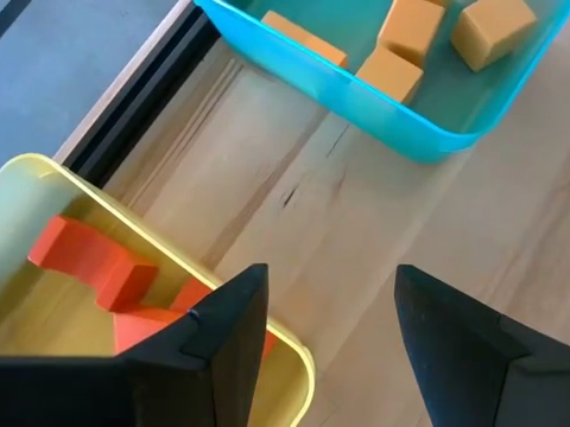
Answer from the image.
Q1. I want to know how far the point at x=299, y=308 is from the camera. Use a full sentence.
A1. The depth at the point at x=299, y=308 is 0.225 m.

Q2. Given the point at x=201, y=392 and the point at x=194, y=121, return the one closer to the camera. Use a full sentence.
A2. In the comparison between the point at x=201, y=392 and the point at x=194, y=121, the closer to the camera is the point at x=201, y=392.

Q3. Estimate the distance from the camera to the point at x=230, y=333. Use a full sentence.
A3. The z-distance from the camera to the point at x=230, y=333 is 0.067 m.

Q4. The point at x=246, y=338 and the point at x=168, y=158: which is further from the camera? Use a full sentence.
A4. In this photo, of the point at x=246, y=338 and the point at x=168, y=158, the more distant one is the point at x=168, y=158.

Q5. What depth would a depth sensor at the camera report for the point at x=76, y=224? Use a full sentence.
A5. Relative to the camera, the point at x=76, y=224 sits at a depth of 0.229 m.

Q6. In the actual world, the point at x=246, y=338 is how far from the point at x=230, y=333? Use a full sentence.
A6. A string stretched from the point at x=246, y=338 to the point at x=230, y=333 would measure 0.010 m.

